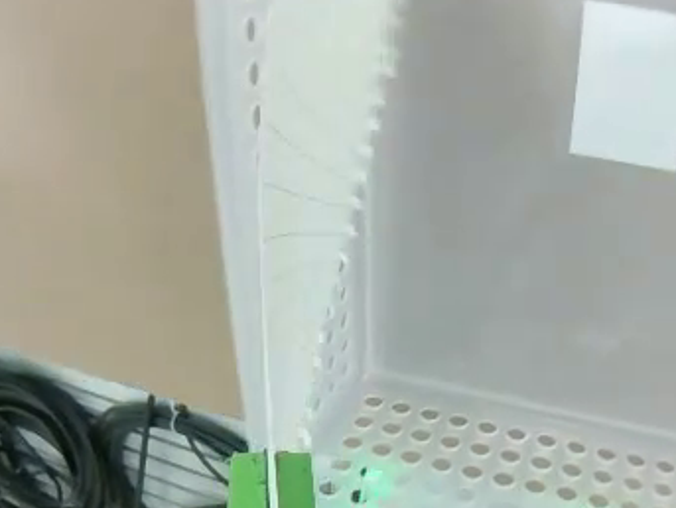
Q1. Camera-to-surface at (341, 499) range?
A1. The z-distance from the camera to the surface at (341, 499) is 24.7 centimetres.

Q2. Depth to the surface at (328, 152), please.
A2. The depth of the surface at (328, 152) is 22.5 centimetres.

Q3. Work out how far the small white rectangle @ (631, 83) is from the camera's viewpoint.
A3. Looking through the camera, the small white rectangle @ (631, 83) is about 20.5 centimetres away.

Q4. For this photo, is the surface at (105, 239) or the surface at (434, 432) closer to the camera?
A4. Between the surface at (105, 239) and the surface at (434, 432), the lens is nearest to the surface at (434, 432).

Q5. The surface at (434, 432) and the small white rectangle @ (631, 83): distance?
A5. A straight line from the surface at (434, 432) to the small white rectangle @ (631, 83) would be 15.0 centimetres long.

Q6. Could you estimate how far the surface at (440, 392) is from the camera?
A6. In this image, the depth of the surface at (440, 392) is roughly 28.4 centimetres.

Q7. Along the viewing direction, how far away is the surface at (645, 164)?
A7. As far as I can tell, the surface at (645, 164) is 21.4 centimetres from the camera.

